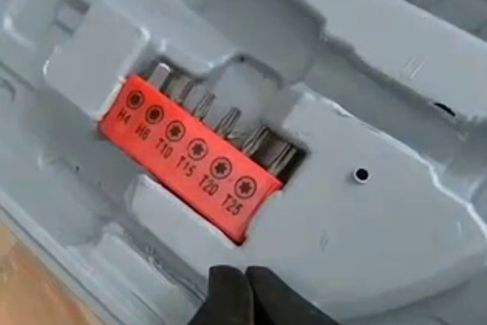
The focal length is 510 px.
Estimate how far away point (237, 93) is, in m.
0.129
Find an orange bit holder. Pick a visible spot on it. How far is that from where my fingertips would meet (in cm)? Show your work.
Where the fingertips would meet: pixel (254, 297), depth ≈ 10.9 cm
Orange bit holder: pixel (221, 183), depth ≈ 12.4 cm
Forward = object depth - fingertip depth = 12.4 - 10.9 = 1.5 cm
Right of the fingertips ≈ -0.6 cm
Down from the fingertips ≈ -2.5 cm
Total distance = √(forward² + right² + down²) = √(1.5² + (-0.6)² + (-2.5)²) = 3.0 cm
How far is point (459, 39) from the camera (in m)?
0.106
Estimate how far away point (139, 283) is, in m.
0.129
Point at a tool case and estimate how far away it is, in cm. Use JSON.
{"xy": [376, 110], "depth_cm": 11.6}
